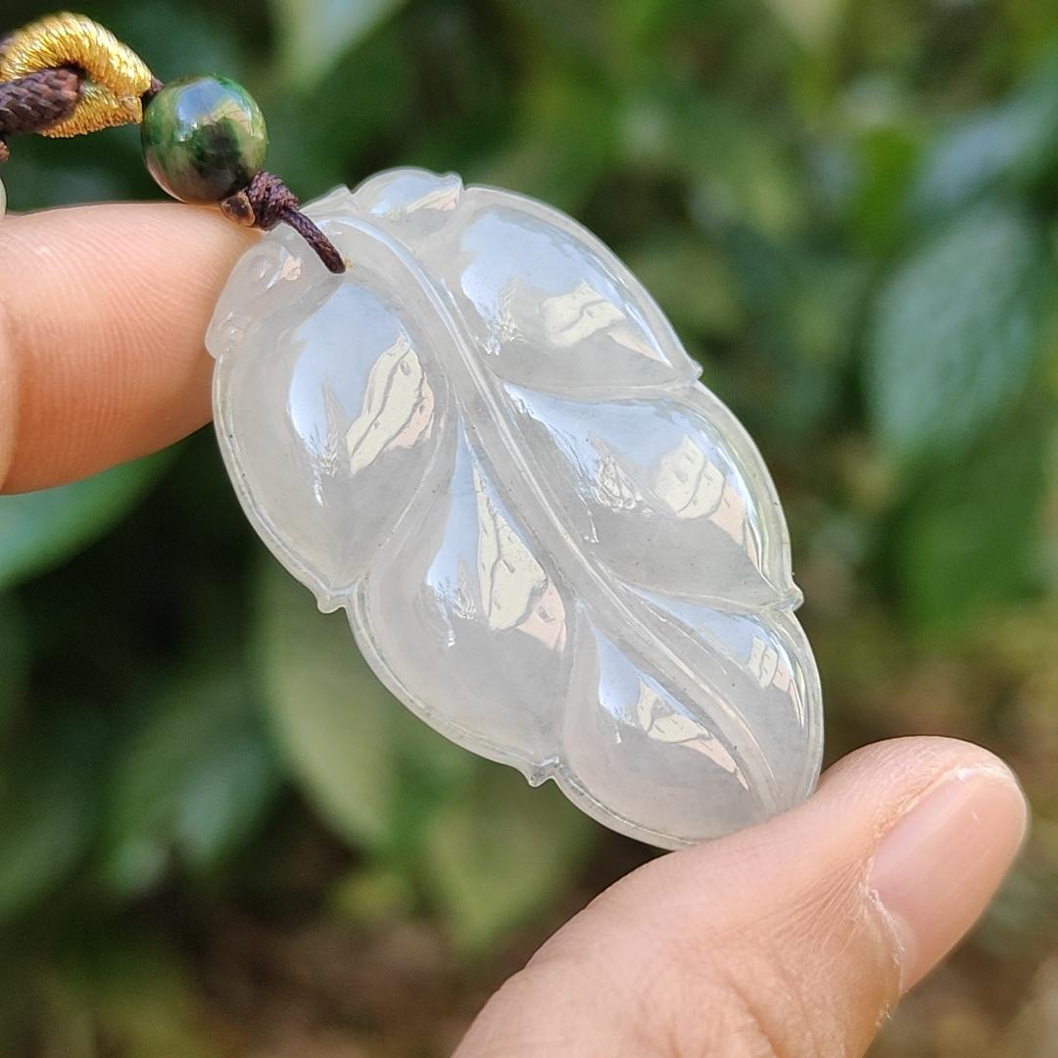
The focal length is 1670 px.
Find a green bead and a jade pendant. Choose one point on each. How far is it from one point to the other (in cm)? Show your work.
Green bead: at (203, 139), depth ≈ 10.0 cm
Jade pendant: at (525, 503), depth ≈ 10.0 cm
Difference in the image plane ≈ 2.9 cm
Depth difference = 10.0 - 10.0 = 0.0 cm
Straight-line distance = sqrt(difference in the image plane^2 + depth difference^2) = sqrt(2.9^2 + 0.0^2) = 2.9 cm
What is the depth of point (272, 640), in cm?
14.4
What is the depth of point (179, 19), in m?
0.140
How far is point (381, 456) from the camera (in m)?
0.100
